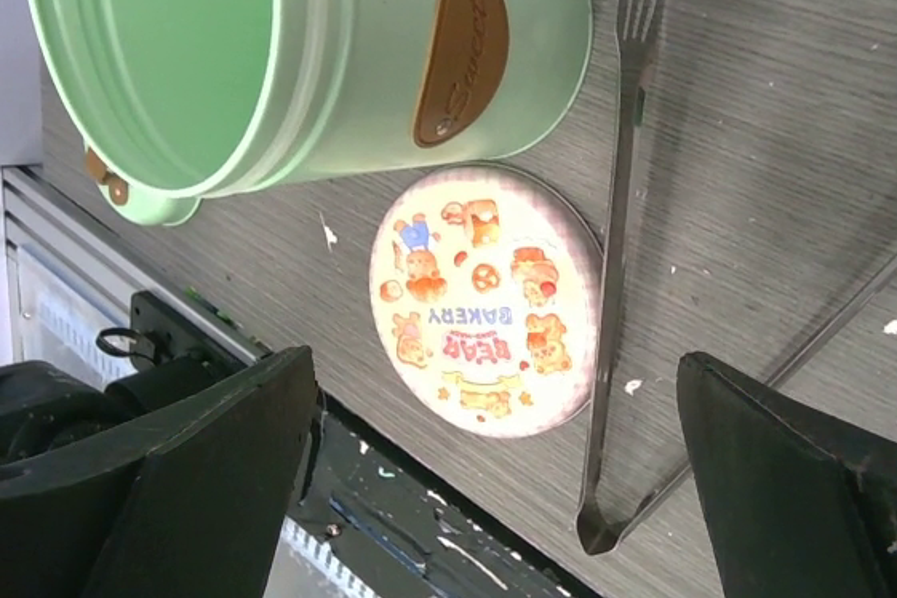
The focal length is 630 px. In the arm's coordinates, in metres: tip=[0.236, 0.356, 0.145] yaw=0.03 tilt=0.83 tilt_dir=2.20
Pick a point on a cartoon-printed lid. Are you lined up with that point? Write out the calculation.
Cartoon-printed lid: pixel (485, 266)
Spot straight below the gripper: (667, 271)
Offset right in the image ≈ -0.080 m
Offset up in the image ≈ -0.003 m
Image right, in the arm's axes = (cos(yaw), sin(yaw)) = (cos(0.03), sin(0.03)) = (1.000, 0.030)
Image up, in the arm's axes = (-sin(yaw), cos(yaw)) = (-0.030, 1.000)
Move = offset right × image right + offset up × image up = -0.080 × (1.000, 0.030) + (-0.003) × (-0.030, 1.000) = (-0.080, -0.005) m
Target = tip + move = (0.236, 0.356) + (-0.080, -0.005) = (0.156, 0.351) m
Length of the move = √((-0.080)² + (-0.005)²) = 0.080 m
Lined up (within 0.02 m)? 0.080 ≥ 0.02, so no
